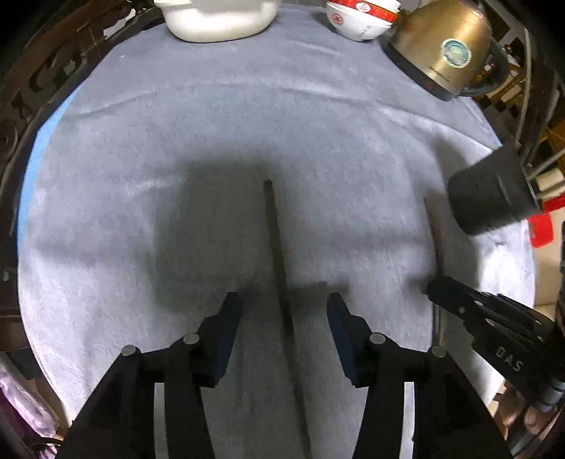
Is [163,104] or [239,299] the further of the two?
[163,104]

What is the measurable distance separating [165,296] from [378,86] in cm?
30.6

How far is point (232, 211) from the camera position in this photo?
136mm

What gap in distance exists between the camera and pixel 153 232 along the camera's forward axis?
0.410ft

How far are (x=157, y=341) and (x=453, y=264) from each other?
0.252 meters

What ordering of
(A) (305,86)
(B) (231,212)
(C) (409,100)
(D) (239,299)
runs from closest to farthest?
(D) (239,299)
(B) (231,212)
(A) (305,86)
(C) (409,100)

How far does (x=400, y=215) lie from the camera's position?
158 mm

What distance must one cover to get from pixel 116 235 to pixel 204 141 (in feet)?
0.310

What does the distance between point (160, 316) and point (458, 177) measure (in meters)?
0.294

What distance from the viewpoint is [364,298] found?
139 millimetres

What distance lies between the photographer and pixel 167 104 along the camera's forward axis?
14.7cm

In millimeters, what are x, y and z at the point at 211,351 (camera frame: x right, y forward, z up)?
(-27, 73, -42)

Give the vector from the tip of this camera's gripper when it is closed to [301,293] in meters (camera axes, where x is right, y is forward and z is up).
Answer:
(0.012, 0.002, 0.003)

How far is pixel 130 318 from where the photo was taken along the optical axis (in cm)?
11.1

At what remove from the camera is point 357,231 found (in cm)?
14.8

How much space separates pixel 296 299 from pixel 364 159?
0.125 meters

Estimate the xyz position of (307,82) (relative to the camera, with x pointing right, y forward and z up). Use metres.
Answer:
(0.026, 0.175, 0.163)

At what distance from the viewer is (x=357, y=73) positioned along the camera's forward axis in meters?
0.196

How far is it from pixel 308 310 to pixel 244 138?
13.1 centimetres

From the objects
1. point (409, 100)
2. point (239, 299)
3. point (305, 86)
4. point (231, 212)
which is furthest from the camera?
point (409, 100)

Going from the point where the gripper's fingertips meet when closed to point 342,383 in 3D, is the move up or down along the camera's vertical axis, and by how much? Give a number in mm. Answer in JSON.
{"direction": "down", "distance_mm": 65}

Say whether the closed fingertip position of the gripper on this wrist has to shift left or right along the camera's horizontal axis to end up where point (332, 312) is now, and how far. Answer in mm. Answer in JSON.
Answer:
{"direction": "right", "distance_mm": 27}

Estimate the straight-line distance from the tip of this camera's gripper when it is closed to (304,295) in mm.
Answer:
15

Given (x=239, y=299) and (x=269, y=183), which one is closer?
(x=239, y=299)

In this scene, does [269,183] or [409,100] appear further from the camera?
[409,100]

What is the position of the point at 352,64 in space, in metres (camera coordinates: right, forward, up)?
(0.093, 0.201, 0.235)

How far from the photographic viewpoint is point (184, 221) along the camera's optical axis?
0.130 metres
